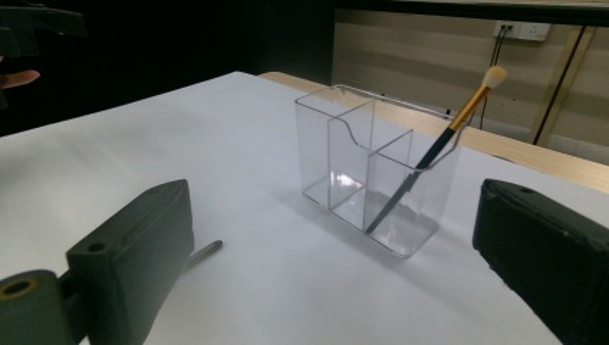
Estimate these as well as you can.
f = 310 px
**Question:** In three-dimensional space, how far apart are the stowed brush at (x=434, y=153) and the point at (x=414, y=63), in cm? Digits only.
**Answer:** 143

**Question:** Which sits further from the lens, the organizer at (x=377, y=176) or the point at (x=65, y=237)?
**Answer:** point at (x=65, y=237)

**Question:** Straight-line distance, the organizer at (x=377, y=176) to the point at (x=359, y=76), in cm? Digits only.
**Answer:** 163

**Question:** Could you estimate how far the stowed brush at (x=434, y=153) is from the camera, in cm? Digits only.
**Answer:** 23

